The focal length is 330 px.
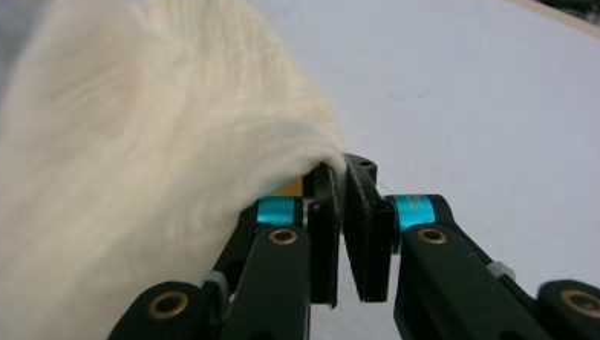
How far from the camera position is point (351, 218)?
0.091 m

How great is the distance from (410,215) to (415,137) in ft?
0.436

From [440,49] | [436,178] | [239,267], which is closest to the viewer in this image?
[239,267]

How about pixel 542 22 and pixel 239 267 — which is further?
pixel 542 22

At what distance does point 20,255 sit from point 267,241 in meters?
0.113

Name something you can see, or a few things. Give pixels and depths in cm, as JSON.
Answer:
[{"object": "cloth", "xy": [130, 141], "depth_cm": 17.6}]

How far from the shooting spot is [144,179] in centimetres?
16.5

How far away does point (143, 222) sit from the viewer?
0.484ft

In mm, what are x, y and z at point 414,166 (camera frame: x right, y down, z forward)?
(65, -2, 188)

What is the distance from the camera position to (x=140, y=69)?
0.660 feet

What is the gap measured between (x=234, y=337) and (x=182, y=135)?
0.150 metres

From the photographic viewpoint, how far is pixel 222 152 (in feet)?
0.556

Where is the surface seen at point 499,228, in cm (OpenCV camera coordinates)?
(10.3, 3.0, 17.0)

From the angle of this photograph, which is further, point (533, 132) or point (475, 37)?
point (475, 37)

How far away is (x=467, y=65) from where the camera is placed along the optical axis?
0.812ft

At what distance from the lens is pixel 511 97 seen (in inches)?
9.11

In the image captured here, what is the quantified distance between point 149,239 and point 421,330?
113mm

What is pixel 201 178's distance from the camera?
162 millimetres
